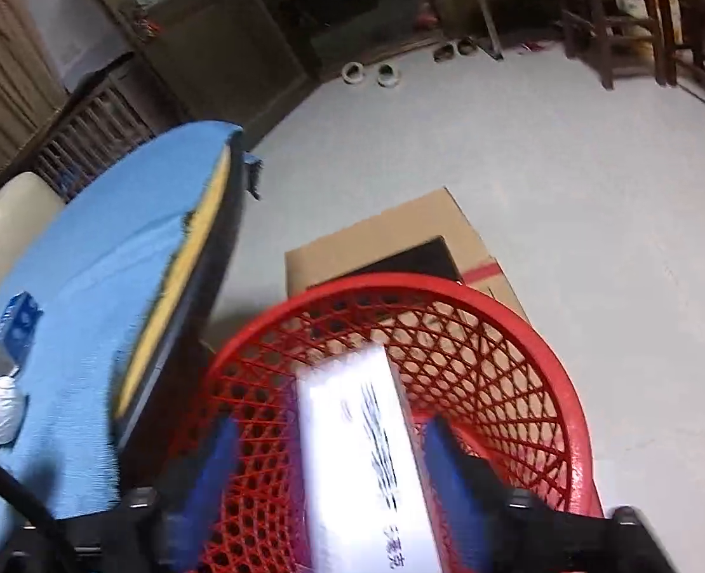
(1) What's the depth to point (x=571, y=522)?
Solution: I'd estimate 6.4 cm.
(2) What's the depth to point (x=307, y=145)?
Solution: I'd estimate 179.9 cm.
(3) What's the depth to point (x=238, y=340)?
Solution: I'd estimate 25.0 cm.
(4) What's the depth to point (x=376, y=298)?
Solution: I'd estimate 24.3 cm.
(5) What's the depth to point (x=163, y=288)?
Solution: I'd estimate 24.3 cm.
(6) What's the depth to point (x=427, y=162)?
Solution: I'd estimate 132.7 cm.
